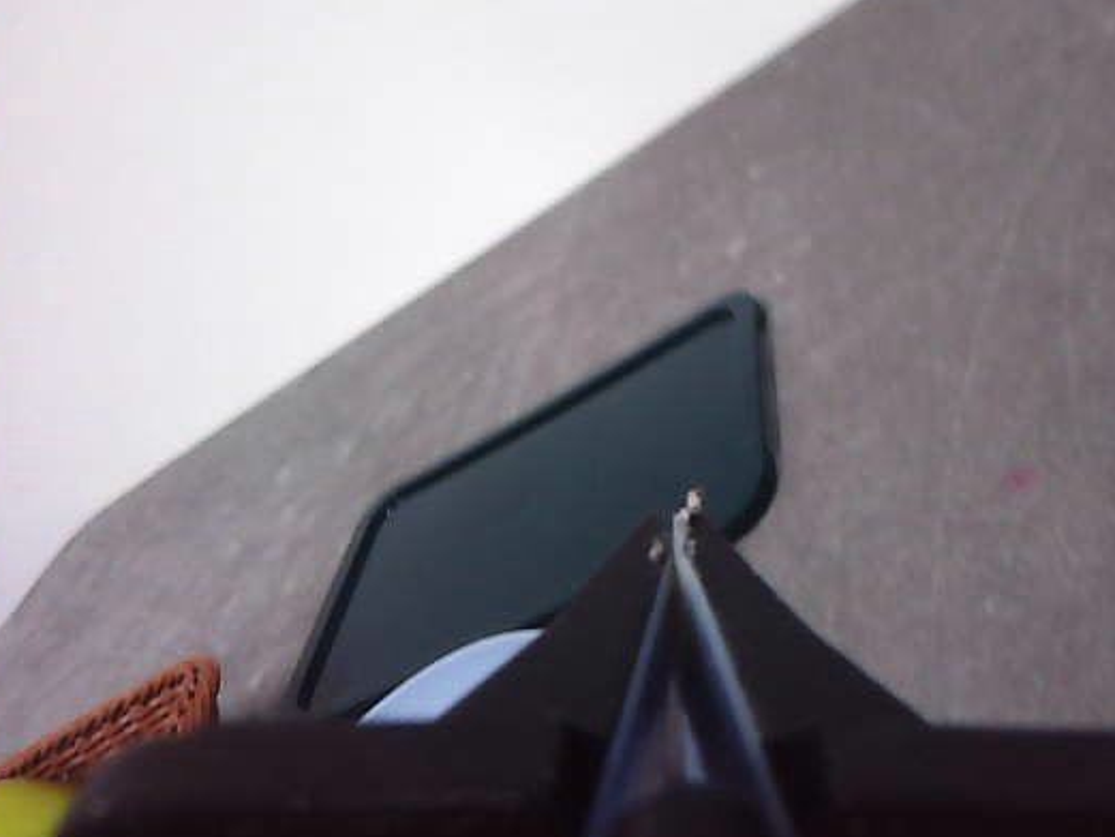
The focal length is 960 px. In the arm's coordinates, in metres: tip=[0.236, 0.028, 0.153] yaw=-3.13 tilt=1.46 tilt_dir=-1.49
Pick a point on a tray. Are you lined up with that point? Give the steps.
Tray: pixel (553, 508)
Going straight down, the gripper lands: below the picture
Error right in the picture ≈ -0.149 m
Error up in the picture ≈ 0.256 m
Picture right, in the arm's axes = (cos(yaw), sin(yaw)) = (cos(-3.13), sin(-3.13)) = (-1.000, -0.012)
Picture up, in the arm's axes = (-sin(yaw), cos(yaw)) = (0.012, -1.000)
Move = error right × picture right + error up × picture up = -0.149 × (-1.000, -0.012) + 0.256 × (0.012, -1.000) = (0.152, -0.254) m
New position = tip + move = (0.236, 0.028) + (0.152, -0.254) = (0.388, -0.226) m
Length of the move = √(0.152² + (-0.254)²) = 0.296 m
Lined up (within 0.02 m)? 0.296 ≥ 0.02, so no
